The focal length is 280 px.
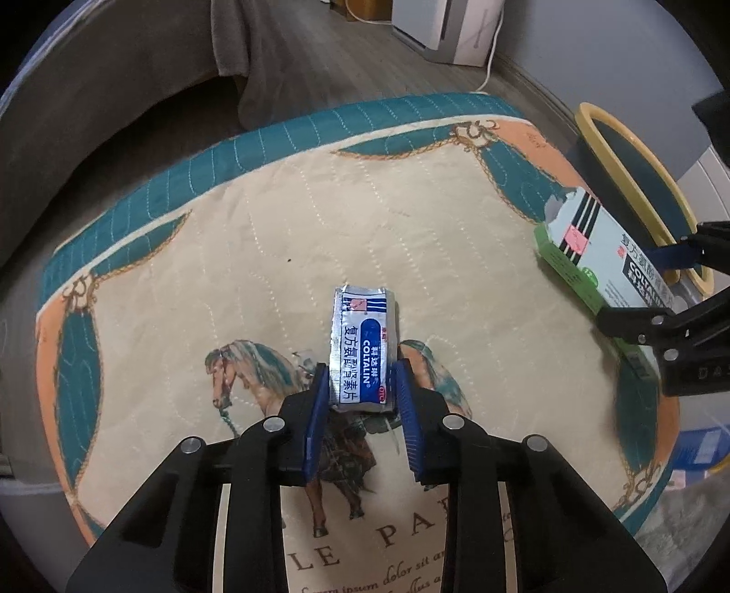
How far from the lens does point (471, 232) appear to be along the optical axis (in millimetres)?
154

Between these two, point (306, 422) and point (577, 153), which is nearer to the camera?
point (306, 422)

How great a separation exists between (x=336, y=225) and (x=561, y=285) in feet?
0.462

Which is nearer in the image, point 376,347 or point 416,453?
point 416,453

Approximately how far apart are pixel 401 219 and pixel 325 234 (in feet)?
0.143

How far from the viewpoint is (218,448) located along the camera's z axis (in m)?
0.068

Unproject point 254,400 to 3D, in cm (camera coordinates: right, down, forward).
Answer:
(-5.4, 4.8, 12.3)

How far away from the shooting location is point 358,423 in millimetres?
122

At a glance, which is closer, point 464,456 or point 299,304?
point 464,456

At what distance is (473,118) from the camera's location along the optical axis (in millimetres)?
179

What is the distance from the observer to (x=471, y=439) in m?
0.068

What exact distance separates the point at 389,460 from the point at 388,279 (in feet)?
0.294

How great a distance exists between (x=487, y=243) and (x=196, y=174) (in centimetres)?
19.7

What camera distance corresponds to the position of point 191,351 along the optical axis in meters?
0.128

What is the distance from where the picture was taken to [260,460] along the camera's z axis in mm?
60

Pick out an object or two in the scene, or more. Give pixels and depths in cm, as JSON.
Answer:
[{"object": "sachet", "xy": [363, 351], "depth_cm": 11.9}, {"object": "cushion", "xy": [228, 237], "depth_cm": 14.7}]

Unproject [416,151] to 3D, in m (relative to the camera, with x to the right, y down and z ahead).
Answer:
(0.034, -0.101, 0.168)

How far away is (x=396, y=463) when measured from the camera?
116mm
